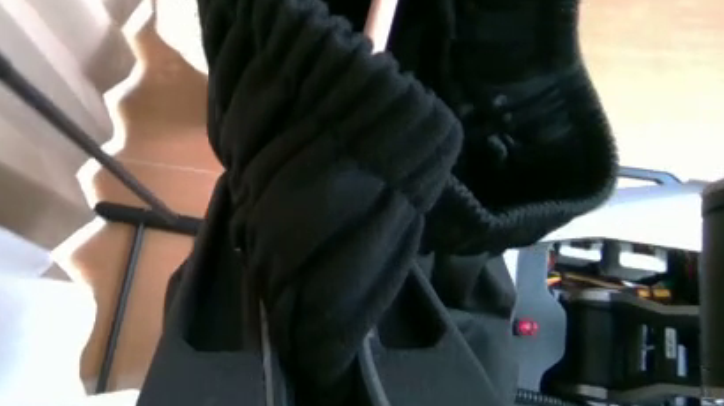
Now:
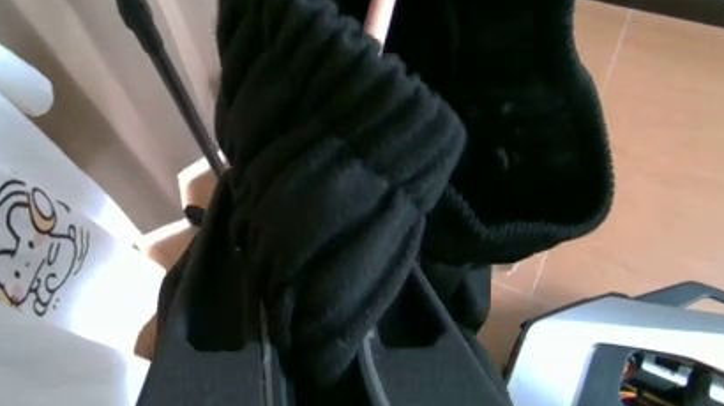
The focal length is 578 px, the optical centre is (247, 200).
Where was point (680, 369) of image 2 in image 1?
[592, 246]
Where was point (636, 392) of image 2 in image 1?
[560, 276]
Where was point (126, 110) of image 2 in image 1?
out of view
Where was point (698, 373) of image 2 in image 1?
[607, 245]
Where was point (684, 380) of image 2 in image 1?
[597, 255]
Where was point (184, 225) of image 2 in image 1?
[99, 224]
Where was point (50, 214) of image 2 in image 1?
out of view
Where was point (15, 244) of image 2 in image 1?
out of view
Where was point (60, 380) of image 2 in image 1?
out of view
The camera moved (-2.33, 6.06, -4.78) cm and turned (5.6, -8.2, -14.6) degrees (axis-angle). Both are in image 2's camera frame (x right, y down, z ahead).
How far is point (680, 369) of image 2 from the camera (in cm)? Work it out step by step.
Same point in image 1: (592, 246)
Lens distortion: small
Without the rotation = (592, 246) rotated by (-5.6, 8.2, 14.6) degrees = (690, 419)
Parallax in y = 419 − 369 = 50 px
Pixels from centre = 419 − 200 = 219 px
Depth = (focal length × move down − pixels from centre × move ahead) / parallax = (578 × 6.06 − 219 × (-4.78)) / 50 = (3502.68 − (-1046.82)) / 50 = 4549.5 / 50 = 91.0 cm
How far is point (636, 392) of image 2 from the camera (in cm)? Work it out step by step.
Same point in image 1: (560, 276)
Lens distortion: small
Without the rotation = (560, 276) rotated by (-5.6, 8.2, 14.6) degrees = (644, 442)
Parallax in y = 442 − 392 = 50 px
Pixels from centre = 442 − 200 = 242 px
Depth = (focal length × move down − pixels from centre × move ahead) / parallax = (578 × 6.06 − 242 × (-4.78)) / 50 = (3502.68 − (-1156.76)) / 50 = 4659.44 / 50 = 93.2 cm
